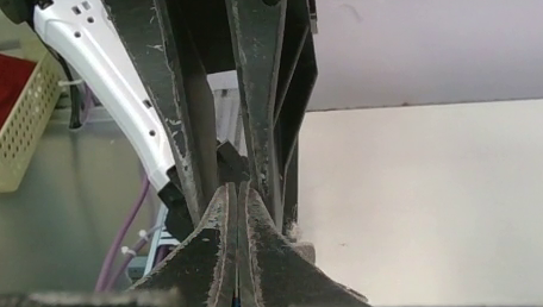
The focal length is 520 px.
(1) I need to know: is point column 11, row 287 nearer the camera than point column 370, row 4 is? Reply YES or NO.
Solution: YES.
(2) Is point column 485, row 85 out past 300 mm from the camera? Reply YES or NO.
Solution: YES.
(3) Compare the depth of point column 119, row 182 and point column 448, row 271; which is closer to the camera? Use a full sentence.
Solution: Of point column 119, row 182 and point column 448, row 271, nearest the camera position is point column 448, row 271.
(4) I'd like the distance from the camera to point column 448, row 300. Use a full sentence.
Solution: The photo places point column 448, row 300 at a depth of 505 mm.
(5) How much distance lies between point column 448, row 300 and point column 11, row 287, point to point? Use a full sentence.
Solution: Measured point to point, point column 448, row 300 and point column 11, row 287 are 460 mm apart.
